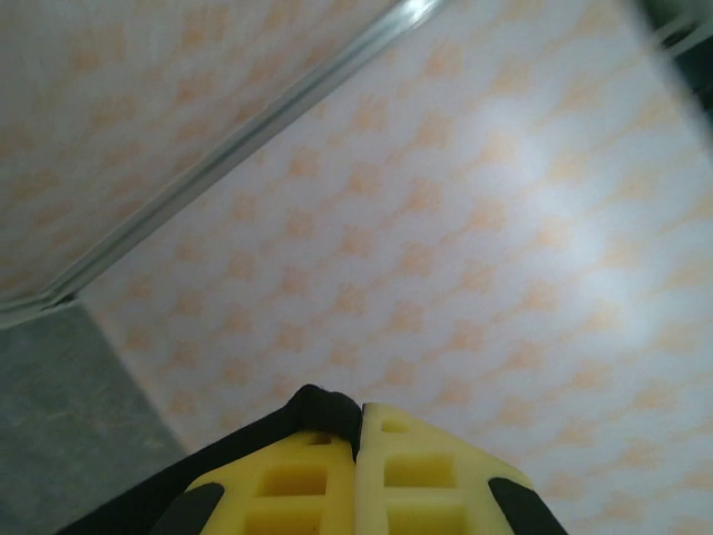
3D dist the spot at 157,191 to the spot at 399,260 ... 38.3 centimeters
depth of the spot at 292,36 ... 48.2 centimeters
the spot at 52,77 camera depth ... 32.3 centimeters
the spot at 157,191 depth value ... 66.5 centimeters
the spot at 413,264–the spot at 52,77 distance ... 48.5 centimeters
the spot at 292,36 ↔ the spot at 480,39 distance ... 26.7 centimeters
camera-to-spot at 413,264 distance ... 66.4 centimeters
